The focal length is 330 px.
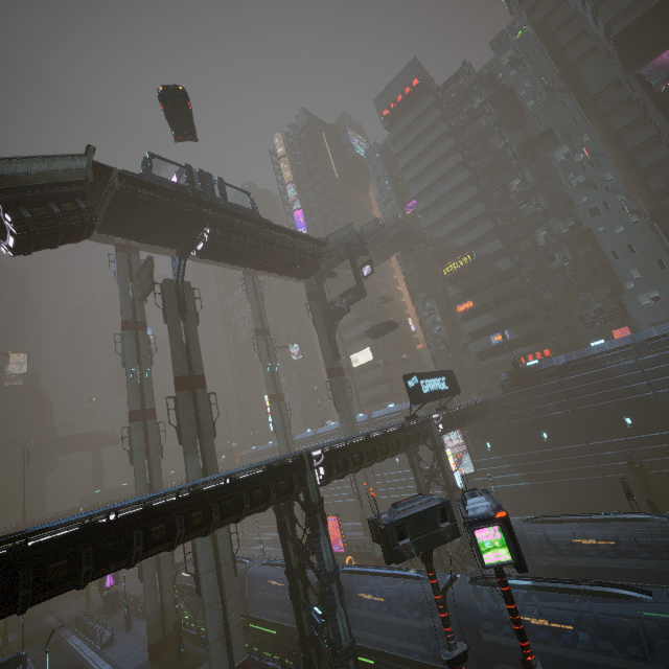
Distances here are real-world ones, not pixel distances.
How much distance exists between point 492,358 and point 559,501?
1868cm

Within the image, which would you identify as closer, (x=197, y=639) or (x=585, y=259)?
(x=197, y=639)

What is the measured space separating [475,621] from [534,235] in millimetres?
44955

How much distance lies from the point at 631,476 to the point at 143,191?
4331 cm

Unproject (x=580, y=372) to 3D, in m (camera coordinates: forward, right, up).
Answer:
(31.34, 23.07, -3.58)

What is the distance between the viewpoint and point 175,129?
2278 centimetres

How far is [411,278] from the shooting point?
5609 cm

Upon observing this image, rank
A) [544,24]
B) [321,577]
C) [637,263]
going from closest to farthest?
1. [321,577]
2. [637,263]
3. [544,24]

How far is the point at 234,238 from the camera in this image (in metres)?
25.8

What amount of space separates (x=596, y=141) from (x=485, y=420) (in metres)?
36.8

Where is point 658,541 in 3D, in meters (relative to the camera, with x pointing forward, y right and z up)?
(16.50, 15.96, -10.24)

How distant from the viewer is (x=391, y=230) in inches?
2004

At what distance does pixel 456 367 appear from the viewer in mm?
50219

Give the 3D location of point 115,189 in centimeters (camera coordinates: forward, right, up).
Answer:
(1916, -1254, 829)

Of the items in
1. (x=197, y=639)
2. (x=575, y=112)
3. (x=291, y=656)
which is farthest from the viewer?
(x=575, y=112)

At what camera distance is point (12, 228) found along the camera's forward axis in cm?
1658

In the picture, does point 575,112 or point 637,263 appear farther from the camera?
point 575,112

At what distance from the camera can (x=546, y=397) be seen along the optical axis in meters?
32.8

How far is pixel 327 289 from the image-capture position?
58719mm

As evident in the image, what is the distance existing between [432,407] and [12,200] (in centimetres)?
4040

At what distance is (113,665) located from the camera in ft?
86.8

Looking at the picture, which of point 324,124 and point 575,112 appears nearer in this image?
point 575,112

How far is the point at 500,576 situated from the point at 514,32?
66.2 meters
